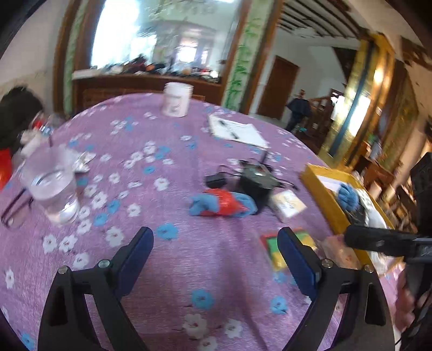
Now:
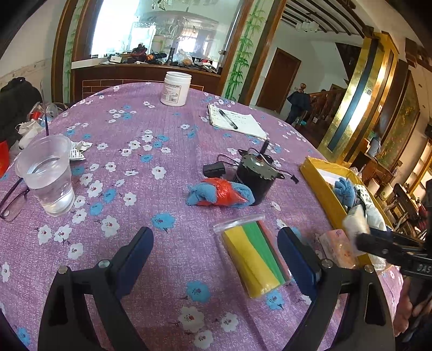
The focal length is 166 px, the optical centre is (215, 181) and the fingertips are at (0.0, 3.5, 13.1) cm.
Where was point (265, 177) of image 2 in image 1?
[266, 187]
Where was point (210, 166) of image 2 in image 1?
[211, 177]
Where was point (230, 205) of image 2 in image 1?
[232, 215]
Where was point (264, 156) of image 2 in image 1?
[265, 166]
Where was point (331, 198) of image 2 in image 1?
[333, 204]
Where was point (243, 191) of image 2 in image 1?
[245, 200]
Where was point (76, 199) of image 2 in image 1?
[81, 210]
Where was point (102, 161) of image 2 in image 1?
[106, 172]
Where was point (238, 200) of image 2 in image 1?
[240, 209]
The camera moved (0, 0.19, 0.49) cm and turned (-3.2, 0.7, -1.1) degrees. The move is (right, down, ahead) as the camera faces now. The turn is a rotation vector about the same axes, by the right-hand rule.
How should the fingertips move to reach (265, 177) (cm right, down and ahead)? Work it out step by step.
In image 1: (266, 187)
Lens distortion: small
Without the rotation = (266, 187) rotated by (3.2, -0.7, 1.1) degrees = (264, 179)
Shift in y = 179 − 177 = 2 px, too small to triangulate
Estimated depth ≈ 20.9 cm
Right of the camera = (x − centre x) × depth ÷ focal length = (265 − 215) × 20.9 ÷ 166 = 6.3 cm
Down from the camera = (y − centre y) × depth ÷ focal length = (177 − 181) × 20.9 ÷ 166 = -0.5 cm
From the fingertips = (right, down, depth) − fingertips = (6.3, -0.5, 20.9) − (0.0, 3.5, 13.1) = (6.3, -4.0, 7.8) cm
Between the fingers? no
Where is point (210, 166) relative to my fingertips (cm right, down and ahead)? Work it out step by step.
In image 1: (211, 177)
Lens distortion: small
Without the rotation = (211, 177) rotated by (3.2, -0.7, 1.1) degrees = (209, 168)
Shift in y = 168 − 166 = 2 px, too small to triangulate
Estimated depth ≈ 25.9 cm
Right of the camera = (x − centre x) × depth ÷ focal length = (210 − 215) × 25.9 ÷ 166 = -0.8 cm
Down from the camera = (y − centre y) × depth ÷ focal length = (166 − 181) × 25.9 ÷ 166 = -2.3 cm
From the fingertips = (right, down, depth) − fingertips = (-0.8, -2.3, 25.9) − (0.0, 3.5, 13.1) = (-0.8, -5.8, 12.8) cm
Between the fingers? no
